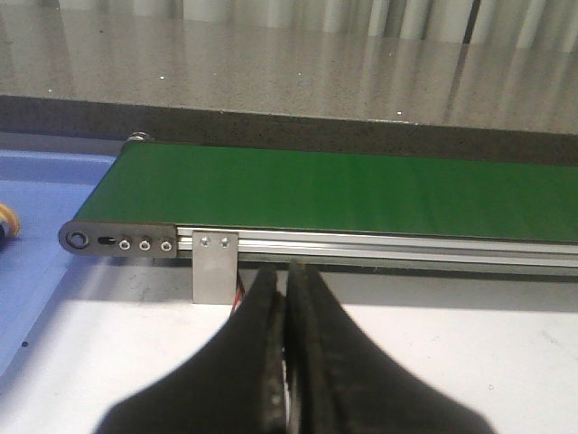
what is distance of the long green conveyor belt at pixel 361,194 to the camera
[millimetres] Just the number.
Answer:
388
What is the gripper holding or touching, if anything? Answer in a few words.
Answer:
Nothing that can be seen
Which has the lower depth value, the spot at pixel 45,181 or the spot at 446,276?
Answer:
spot at 446,276
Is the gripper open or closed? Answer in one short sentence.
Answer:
The gripper looks closed, with its dark fingers together.
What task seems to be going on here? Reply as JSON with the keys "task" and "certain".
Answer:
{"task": "possibly working at a conveyor belt, but no clear action is visible", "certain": false}
